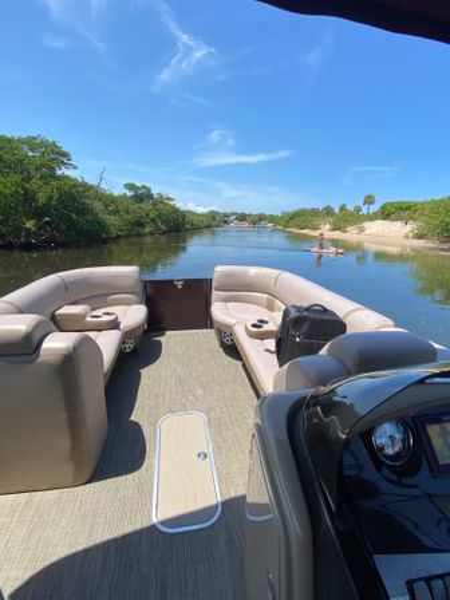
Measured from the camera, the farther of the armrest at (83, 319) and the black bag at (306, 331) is the armrest.
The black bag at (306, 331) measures 0.43 m across.
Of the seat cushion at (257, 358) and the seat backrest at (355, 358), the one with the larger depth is the seat cushion.
